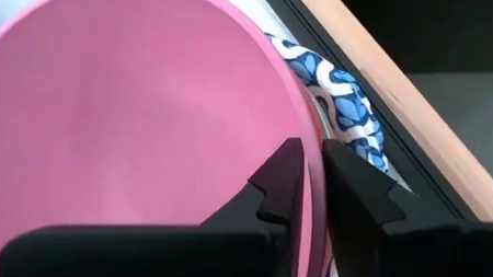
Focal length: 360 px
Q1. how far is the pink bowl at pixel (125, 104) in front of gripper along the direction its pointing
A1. 1.9in.

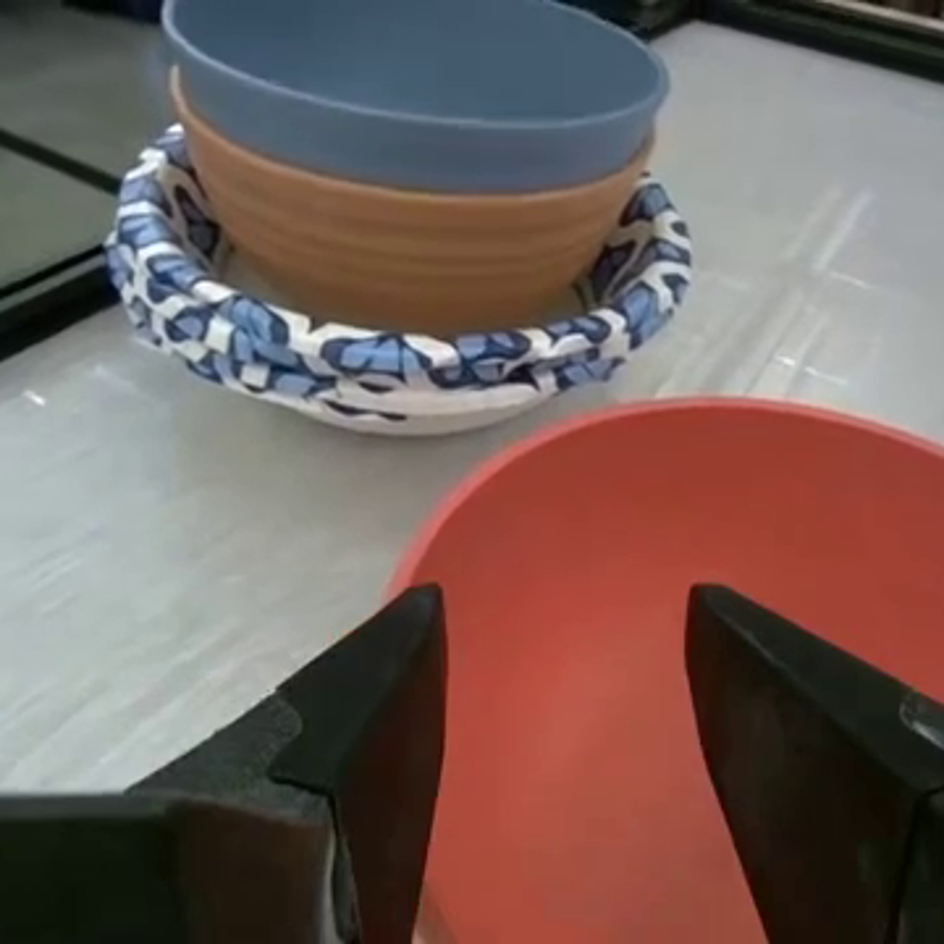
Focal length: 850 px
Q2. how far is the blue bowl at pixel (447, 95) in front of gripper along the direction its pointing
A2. 10.0in.

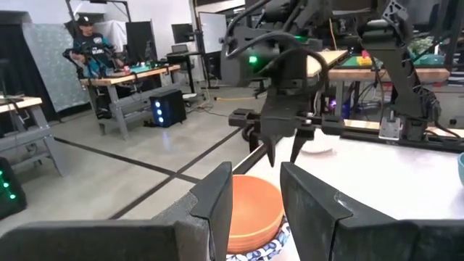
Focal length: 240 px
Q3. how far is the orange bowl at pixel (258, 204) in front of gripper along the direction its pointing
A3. 9.6in.

